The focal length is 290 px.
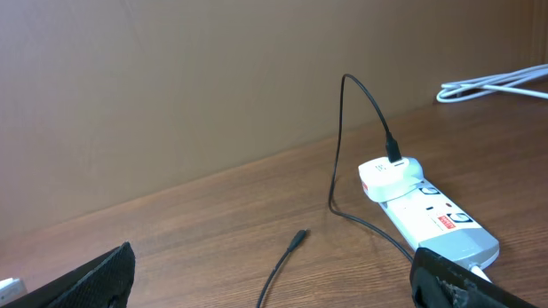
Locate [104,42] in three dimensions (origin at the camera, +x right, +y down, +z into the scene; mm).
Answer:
(-317, -209, 533)

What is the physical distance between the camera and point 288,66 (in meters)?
0.558

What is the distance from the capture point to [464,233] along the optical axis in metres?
0.271

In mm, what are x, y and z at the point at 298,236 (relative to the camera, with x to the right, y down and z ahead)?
(32, 108, 375)

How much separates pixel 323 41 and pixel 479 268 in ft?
1.425

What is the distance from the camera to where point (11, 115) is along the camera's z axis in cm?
59.1

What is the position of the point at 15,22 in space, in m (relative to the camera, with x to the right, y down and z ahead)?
(-0.468, -0.238, 0.517)

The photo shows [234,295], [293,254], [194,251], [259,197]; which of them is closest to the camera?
[234,295]

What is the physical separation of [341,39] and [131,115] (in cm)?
44.6

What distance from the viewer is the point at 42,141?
61.7 centimetres

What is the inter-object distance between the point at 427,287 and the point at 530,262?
0.826 feet

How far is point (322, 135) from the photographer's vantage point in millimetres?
620

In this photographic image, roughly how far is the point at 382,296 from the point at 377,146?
0.996 feet

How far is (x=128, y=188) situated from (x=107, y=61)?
0.938 feet

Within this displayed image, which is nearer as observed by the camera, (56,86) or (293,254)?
(293,254)

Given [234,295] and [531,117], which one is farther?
[531,117]

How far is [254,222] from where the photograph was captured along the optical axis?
0.441 m

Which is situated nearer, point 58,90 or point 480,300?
point 480,300

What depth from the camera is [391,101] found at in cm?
59.1

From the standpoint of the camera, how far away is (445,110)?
548 millimetres

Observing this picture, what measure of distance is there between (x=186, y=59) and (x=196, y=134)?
0.507ft

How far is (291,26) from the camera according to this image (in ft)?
1.733

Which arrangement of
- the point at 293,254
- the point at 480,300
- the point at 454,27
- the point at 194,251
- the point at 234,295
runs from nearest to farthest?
the point at 480,300 → the point at 234,295 → the point at 293,254 → the point at 194,251 → the point at 454,27
